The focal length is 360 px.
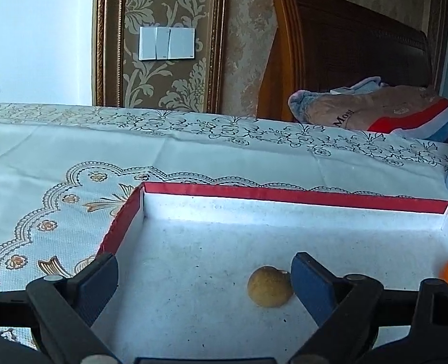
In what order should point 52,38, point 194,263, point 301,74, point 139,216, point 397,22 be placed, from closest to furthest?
point 194,263, point 139,216, point 52,38, point 301,74, point 397,22

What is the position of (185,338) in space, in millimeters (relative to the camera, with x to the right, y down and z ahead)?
(-22, 93, 198)

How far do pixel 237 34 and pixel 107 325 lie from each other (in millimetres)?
1093

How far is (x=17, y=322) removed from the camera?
0.278 ft

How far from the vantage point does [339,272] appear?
0.27 meters

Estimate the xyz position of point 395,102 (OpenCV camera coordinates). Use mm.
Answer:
(726, -330, 1366)

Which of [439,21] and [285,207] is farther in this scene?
[439,21]

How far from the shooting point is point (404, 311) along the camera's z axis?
9.0 cm

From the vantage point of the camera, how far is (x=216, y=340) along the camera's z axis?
199 mm

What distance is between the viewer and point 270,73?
121.4 centimetres

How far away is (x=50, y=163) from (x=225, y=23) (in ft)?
2.78

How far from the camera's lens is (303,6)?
3.828ft

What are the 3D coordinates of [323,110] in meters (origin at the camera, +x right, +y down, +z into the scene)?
(0.315, -0.224, 1.089)

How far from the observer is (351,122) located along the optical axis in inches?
40.86

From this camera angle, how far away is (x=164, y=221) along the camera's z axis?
0.30m

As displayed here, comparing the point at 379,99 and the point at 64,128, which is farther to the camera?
the point at 379,99

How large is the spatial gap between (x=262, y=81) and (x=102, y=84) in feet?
2.07

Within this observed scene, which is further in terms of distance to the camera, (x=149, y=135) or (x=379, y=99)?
(x=379, y=99)

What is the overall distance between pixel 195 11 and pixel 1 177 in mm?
769

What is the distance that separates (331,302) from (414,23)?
270.1 centimetres

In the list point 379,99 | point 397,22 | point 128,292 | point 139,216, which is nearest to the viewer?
point 128,292

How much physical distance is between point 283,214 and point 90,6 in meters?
0.71

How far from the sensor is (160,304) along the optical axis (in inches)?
8.71
